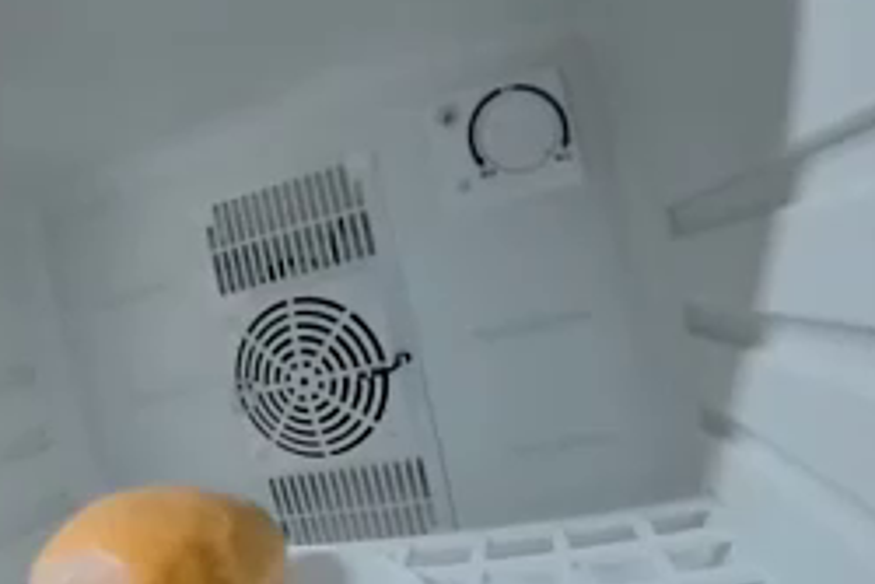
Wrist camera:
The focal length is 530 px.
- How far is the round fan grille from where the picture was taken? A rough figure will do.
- 25 centimetres
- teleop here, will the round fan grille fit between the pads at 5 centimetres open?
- Nope
